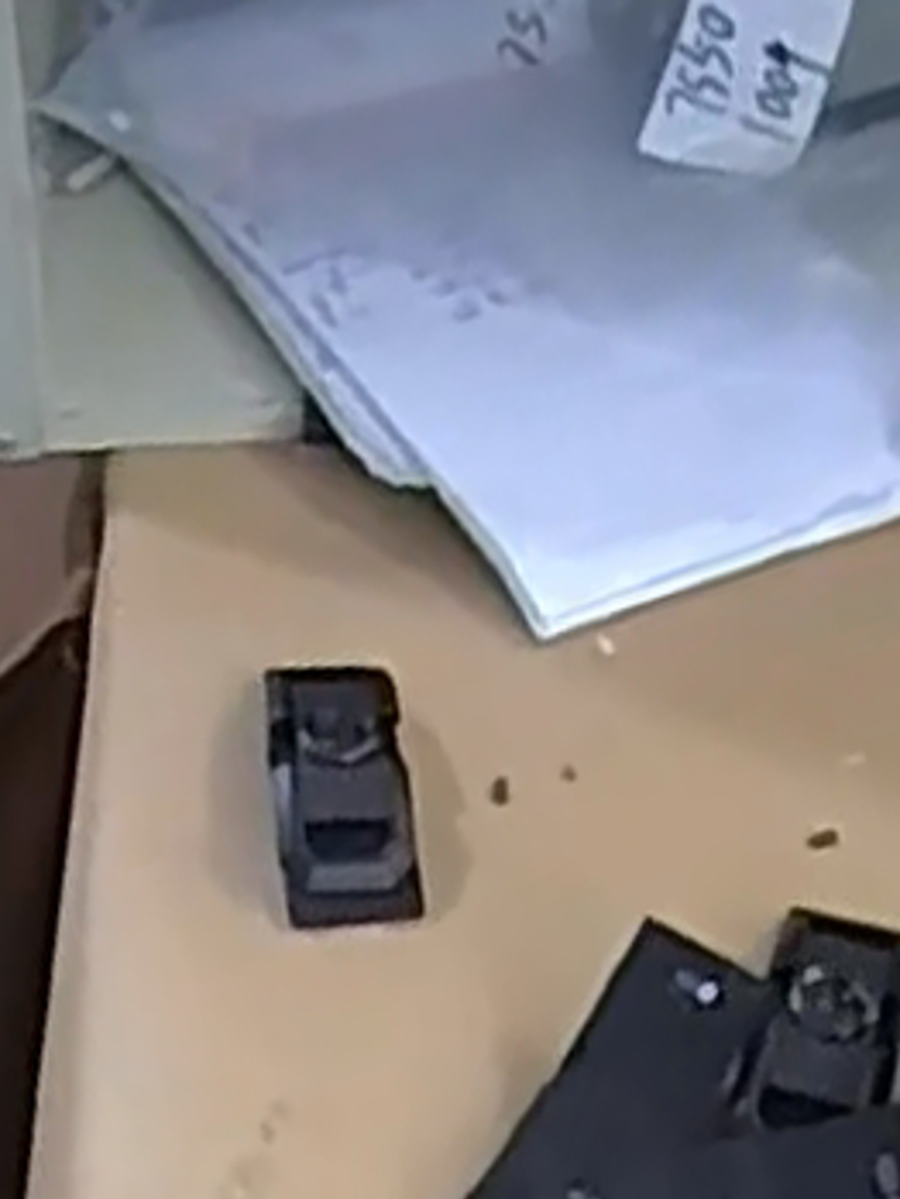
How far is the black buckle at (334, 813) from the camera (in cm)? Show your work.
Endpoints: (327, 667), (355, 925)
Physical span ≈ 4.9 cm
Apparent span = √((355 - 327)² + (925 - 667)²) = 260 px
Focal length ≈ 2400 px
Distance = focal length · physical span / apparent span = 2400 · 4.9 / 260 = 45.2 cm
